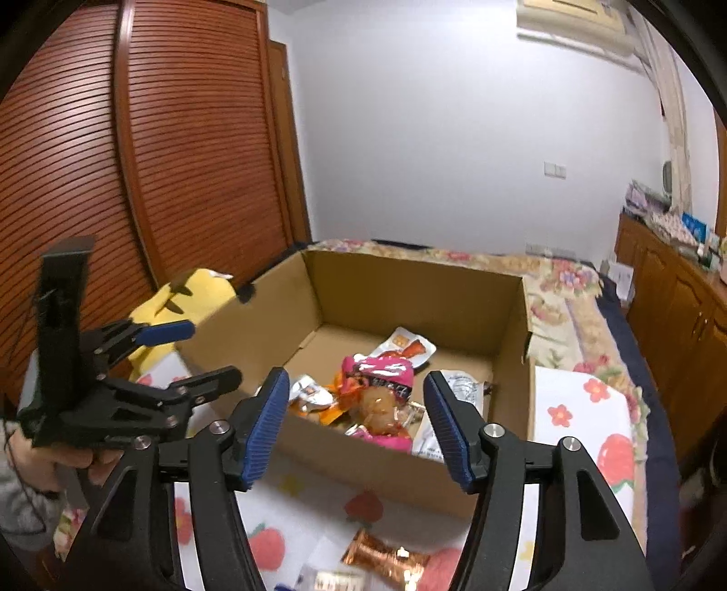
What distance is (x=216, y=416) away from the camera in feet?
0.975

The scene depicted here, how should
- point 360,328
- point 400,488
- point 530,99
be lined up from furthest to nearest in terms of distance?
point 530,99
point 360,328
point 400,488

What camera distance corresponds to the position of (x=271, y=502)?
8.10 inches

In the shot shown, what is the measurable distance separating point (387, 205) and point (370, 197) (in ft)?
0.475

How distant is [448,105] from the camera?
1470 millimetres

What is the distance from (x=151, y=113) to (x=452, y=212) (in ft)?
6.215

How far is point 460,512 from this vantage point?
0.163m

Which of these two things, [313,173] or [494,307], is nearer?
[494,307]

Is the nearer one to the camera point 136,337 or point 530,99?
point 136,337

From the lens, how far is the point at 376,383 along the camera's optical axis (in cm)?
27.5

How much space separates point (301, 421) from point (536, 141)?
2046 mm

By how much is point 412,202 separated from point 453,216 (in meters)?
0.325

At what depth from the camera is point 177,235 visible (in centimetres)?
75.8

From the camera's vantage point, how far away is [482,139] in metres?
1.509

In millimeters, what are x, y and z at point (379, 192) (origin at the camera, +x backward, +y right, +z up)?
(-2034, 179, 837)

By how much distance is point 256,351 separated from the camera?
32.9 cm

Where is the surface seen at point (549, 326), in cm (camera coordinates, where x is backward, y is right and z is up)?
(-76.5, 64.0, -8.3)

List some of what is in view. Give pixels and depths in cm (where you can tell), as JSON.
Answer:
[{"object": "pink pack", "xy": [382, 375], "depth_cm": 27.7}, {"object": "open cardboard box", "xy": [518, 318]}, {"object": "silver pack", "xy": [311, 393], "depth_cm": 30.4}, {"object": "floral bedspread", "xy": [562, 292], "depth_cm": 91.4}, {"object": "copper-wrapped snack", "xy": [384, 558]}, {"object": "yellow plush toy", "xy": [190, 296], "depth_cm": 67.7}]
